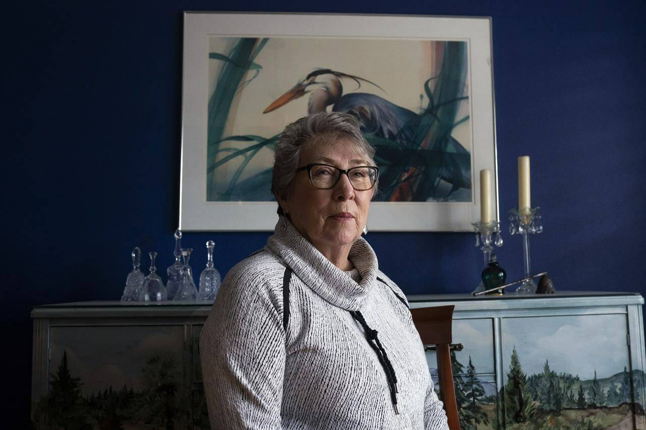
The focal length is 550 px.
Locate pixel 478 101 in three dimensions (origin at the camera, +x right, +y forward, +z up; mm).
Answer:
(768, 2713, 560)

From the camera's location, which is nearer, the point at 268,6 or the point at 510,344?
the point at 510,344

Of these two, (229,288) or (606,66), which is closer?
(229,288)

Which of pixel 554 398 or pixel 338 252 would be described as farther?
pixel 554 398

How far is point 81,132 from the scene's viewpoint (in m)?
2.59

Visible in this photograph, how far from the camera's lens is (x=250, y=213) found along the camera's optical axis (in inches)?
101

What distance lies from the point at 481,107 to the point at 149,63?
1.63m

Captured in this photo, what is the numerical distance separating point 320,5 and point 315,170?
159 centimetres

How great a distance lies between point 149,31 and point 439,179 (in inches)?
61.9

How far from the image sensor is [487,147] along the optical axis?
8.84 ft

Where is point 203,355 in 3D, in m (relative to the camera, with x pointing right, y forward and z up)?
(-0.26, 1.19, -0.30)

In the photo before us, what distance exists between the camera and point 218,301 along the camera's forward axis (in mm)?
1238

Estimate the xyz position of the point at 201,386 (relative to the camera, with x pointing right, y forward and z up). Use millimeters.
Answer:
(-436, 1968, -614)

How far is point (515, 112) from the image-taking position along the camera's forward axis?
9.00 ft

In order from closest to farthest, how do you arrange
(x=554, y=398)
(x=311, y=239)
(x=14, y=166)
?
1. (x=311, y=239)
2. (x=554, y=398)
3. (x=14, y=166)

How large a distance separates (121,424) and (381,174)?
1.53m

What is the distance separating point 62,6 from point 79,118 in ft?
1.82

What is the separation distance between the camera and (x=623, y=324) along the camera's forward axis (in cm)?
215

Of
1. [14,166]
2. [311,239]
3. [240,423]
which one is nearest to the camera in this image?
[240,423]

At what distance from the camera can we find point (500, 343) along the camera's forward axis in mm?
2096

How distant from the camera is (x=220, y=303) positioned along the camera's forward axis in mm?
1224

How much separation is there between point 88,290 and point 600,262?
2.45m

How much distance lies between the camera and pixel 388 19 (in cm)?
271
